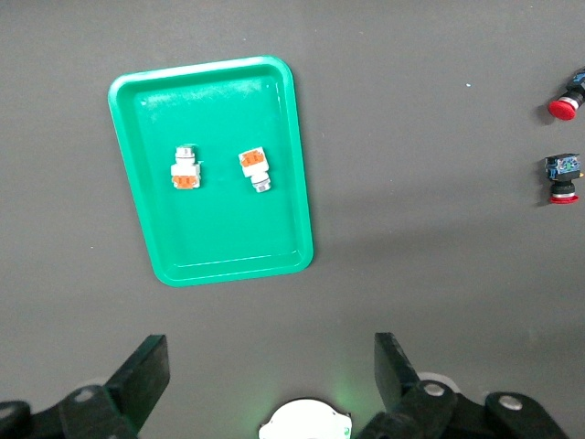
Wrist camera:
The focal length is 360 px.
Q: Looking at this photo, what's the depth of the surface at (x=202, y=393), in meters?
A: 0.693 m
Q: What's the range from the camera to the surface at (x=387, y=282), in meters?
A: 0.627 m
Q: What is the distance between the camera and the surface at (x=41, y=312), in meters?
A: 0.630 m
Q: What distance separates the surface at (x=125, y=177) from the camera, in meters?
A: 0.561 m
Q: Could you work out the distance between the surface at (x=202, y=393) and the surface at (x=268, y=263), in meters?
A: 0.317 m
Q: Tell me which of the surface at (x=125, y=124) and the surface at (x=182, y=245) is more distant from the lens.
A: the surface at (x=182, y=245)
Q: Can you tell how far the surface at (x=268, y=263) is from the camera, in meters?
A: 0.594 m
